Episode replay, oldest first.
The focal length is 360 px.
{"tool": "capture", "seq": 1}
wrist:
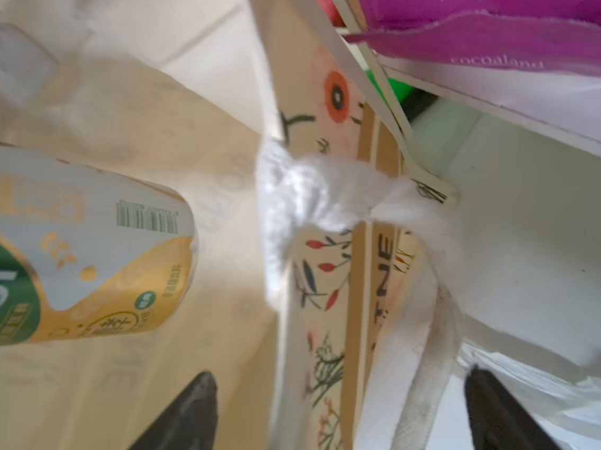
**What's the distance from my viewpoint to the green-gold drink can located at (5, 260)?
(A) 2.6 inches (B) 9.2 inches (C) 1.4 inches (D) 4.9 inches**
D

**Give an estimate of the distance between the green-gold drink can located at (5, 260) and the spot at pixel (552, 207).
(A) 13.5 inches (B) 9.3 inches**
A

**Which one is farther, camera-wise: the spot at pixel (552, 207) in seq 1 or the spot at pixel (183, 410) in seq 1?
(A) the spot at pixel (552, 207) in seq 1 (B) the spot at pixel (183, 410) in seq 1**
A

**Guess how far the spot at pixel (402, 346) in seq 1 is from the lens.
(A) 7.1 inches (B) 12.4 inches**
B

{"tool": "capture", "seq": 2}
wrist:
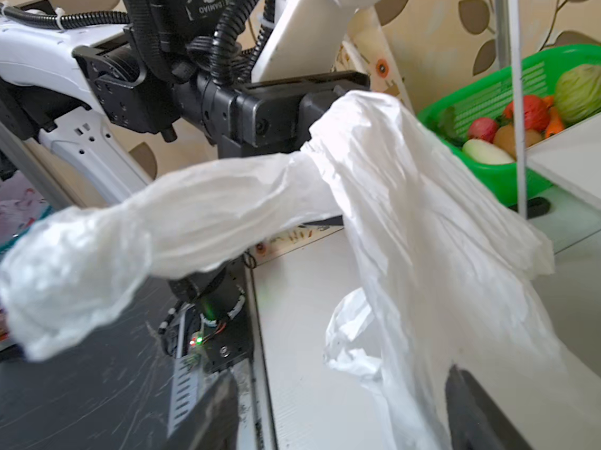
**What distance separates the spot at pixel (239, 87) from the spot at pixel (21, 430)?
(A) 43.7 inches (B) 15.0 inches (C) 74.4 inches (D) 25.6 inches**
D

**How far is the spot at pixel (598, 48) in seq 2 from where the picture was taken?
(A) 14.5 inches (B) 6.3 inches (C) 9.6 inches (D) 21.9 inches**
D

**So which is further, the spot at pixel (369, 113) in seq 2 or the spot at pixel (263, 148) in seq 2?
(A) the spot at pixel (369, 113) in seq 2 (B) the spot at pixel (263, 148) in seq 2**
B

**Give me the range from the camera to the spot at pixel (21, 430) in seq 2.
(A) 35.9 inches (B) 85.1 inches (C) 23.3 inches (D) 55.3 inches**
C

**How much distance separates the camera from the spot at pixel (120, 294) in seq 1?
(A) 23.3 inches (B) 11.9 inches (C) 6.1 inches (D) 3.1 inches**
C

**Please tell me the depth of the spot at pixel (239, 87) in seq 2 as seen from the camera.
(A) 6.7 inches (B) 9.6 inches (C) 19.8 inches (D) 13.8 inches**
A

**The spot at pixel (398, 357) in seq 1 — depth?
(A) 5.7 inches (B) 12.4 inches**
B

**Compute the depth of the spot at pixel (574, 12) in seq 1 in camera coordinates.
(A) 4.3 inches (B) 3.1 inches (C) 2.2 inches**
A

